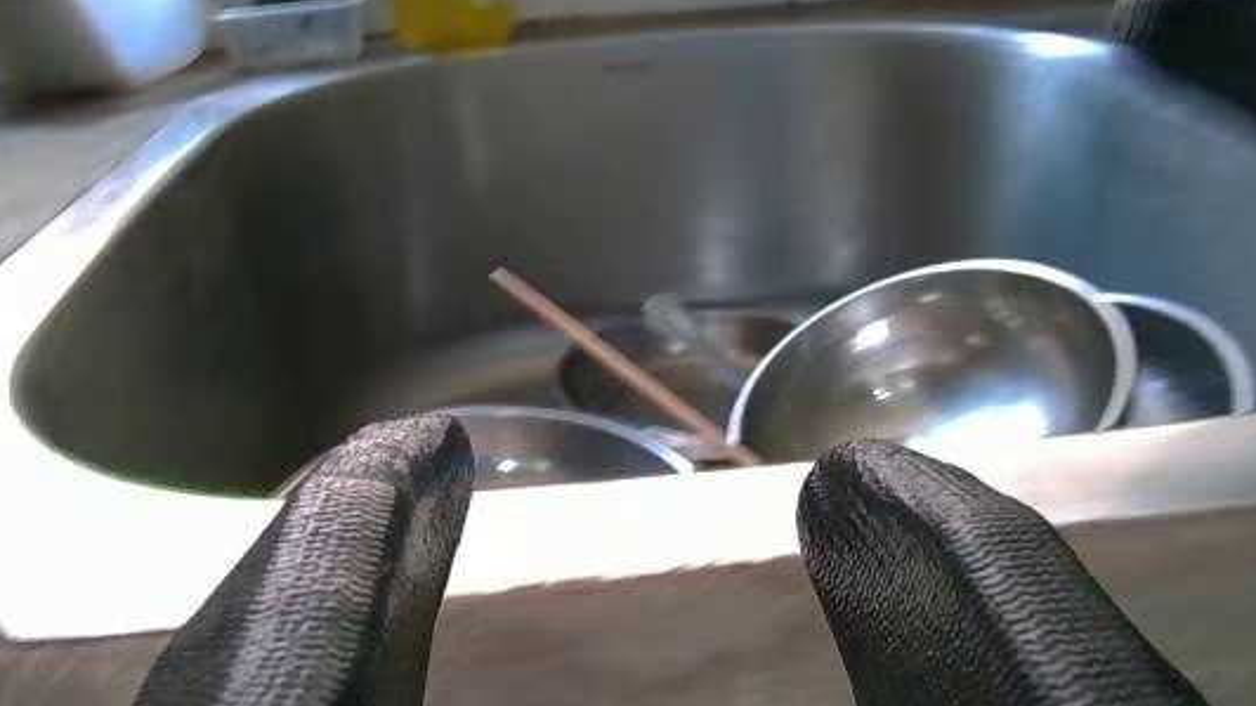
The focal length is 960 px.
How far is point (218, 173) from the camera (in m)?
0.413
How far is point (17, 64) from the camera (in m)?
0.493
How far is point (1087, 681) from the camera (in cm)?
6.1
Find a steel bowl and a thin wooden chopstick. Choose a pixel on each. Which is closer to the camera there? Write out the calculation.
Steel bowl: at (992, 350), depth ≈ 39.1 cm
Thin wooden chopstick: at (551, 310), depth ≈ 47.3 cm
Depths: 39.1 < 47.3
Closer to the camera: steel bowl
